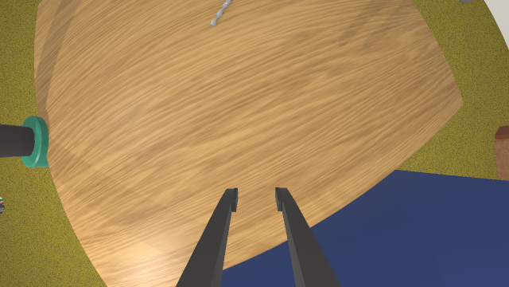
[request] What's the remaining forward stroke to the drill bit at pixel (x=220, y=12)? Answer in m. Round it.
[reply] 0.17 m.
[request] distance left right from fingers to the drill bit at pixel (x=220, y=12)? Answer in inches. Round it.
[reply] Left by 2 in.
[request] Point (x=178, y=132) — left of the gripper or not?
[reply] Yes.
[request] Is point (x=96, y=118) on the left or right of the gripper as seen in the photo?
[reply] Left.
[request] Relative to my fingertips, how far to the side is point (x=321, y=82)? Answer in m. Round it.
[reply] Right by 0.09 m.
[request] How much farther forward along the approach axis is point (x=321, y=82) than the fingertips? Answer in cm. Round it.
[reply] 15 cm.
